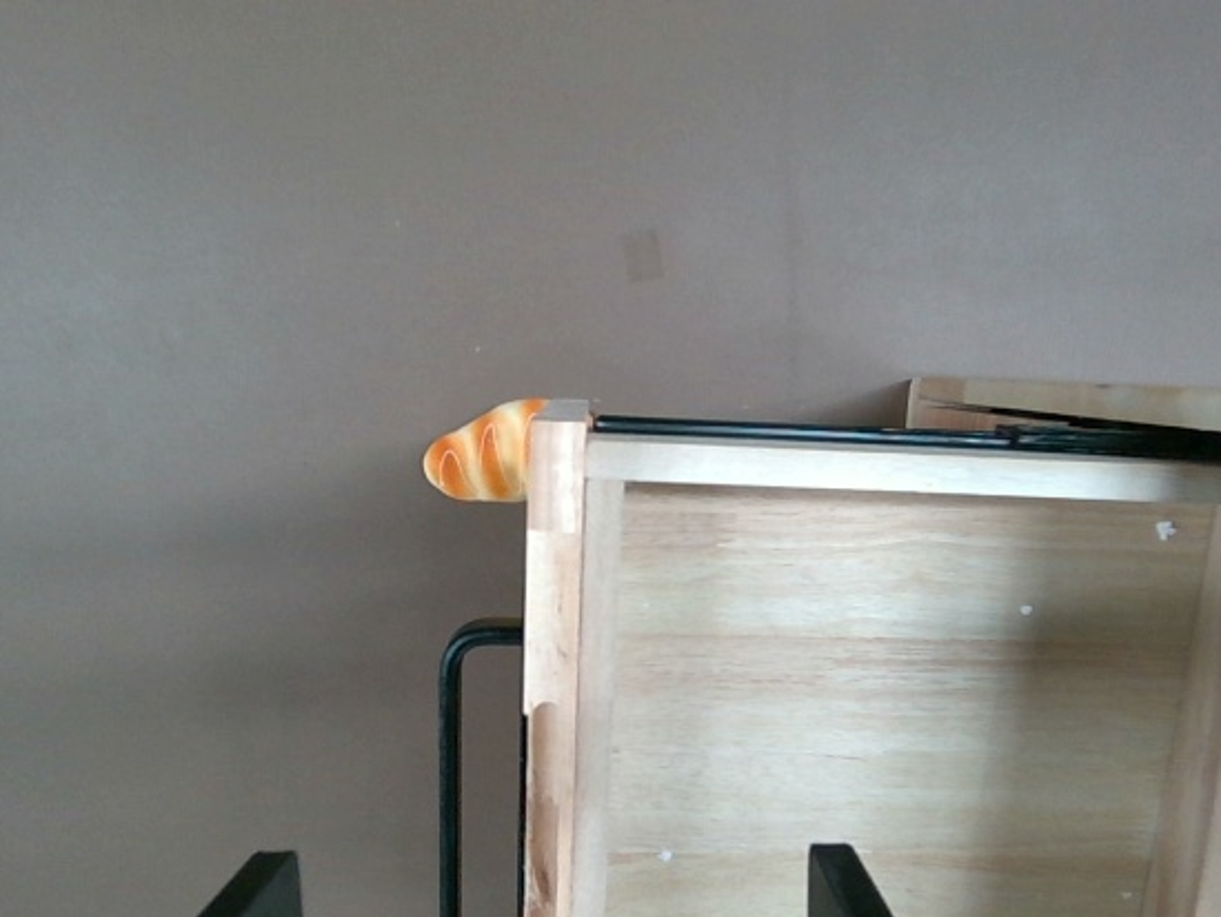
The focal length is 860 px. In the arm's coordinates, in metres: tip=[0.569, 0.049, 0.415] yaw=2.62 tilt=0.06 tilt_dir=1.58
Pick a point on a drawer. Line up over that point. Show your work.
Drawer: at (895, 711)
Spot straight below the gripper: (561, 642)
Gap right in the picture ≈ 0.144 m
Gap up in the picture ≈ -0.070 m
Picture right, in the arm's axes = (cos(yaw), sin(yaw)) = (cos(2.62), sin(2.62)) = (-0.867, 0.498)
Picture up, in the arm's axes = (-sin(yaw), cos(yaw)) = (-0.498, -0.867)
Move = gap right × picture right + gap up × picture up = 0.144 × (-0.867, 0.498) + (-0.070) × (-0.498, -0.867) = (-0.090, 0.132) m
Target = tip + move = (0.569, 0.049) + (-0.090, 0.132) = (0.479, 0.181) m
Length of the move = √((-0.090)² + 0.132²) = 0.160 m
Lined up before the move (within 0.02 m)? 0.160 ≥ 0.02, so no
